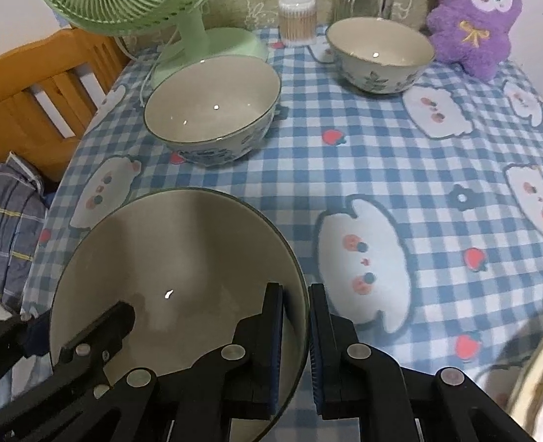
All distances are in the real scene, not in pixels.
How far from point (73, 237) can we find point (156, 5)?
24.5 centimetres

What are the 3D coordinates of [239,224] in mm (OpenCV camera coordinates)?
(-15, 2, 137)

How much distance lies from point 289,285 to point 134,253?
9.3cm

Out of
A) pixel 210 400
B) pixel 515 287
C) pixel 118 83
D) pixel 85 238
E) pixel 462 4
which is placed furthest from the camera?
pixel 118 83

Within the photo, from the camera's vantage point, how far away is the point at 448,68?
0.346 meters

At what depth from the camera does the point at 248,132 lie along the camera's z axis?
0.739ft

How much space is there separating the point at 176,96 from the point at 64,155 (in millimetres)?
624

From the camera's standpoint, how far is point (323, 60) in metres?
0.369

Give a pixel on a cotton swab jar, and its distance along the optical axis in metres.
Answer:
[297,17], 0.345 metres

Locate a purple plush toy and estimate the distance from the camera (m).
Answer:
(476, 5), 0.259 m

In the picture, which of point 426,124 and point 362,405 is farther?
point 426,124

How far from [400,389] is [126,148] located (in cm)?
35.5

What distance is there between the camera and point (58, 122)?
590 mm

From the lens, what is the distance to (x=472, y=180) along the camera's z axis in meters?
0.254

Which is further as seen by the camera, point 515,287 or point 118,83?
point 118,83

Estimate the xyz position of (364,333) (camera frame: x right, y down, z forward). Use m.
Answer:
(0.067, 0.082, 0.203)

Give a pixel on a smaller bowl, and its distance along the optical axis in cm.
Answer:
[380,54], 31.6 cm

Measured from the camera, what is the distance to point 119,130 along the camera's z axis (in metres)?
0.341

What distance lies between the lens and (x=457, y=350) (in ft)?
0.602

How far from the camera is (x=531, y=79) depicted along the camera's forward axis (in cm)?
41.5
